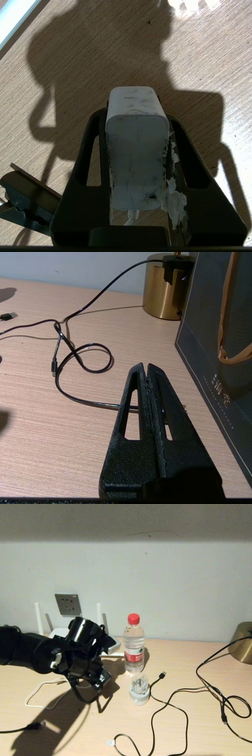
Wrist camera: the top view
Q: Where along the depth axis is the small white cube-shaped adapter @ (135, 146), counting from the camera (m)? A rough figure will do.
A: 0.11
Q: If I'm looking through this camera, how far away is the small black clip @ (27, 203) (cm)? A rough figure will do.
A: 15
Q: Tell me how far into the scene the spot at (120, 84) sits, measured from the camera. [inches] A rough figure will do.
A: 6
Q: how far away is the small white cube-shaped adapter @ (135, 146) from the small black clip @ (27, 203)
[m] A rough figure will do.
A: 0.10
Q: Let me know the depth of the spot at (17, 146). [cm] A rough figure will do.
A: 17
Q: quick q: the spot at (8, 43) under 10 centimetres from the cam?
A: No
